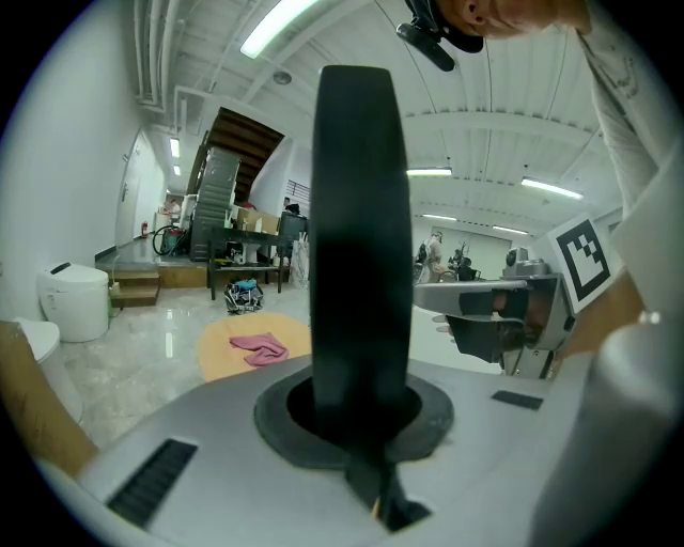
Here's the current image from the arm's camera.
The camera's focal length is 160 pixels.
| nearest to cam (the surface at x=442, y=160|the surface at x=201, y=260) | surface at x=201, y=260 |
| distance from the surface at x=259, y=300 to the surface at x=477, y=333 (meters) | 1.96 |
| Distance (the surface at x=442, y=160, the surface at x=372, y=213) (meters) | 3.63 |
